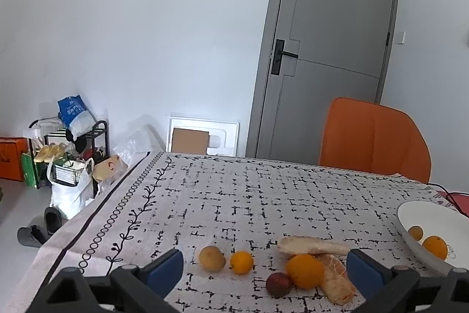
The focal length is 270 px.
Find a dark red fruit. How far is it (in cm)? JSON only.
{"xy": [279, 285], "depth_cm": 24.7}
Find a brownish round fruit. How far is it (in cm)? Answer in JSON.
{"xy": [211, 258], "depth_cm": 26.2}
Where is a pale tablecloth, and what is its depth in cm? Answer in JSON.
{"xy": [254, 196], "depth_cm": 42.8}
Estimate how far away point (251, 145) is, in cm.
179.3
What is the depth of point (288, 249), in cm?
28.2
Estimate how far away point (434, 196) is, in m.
0.547
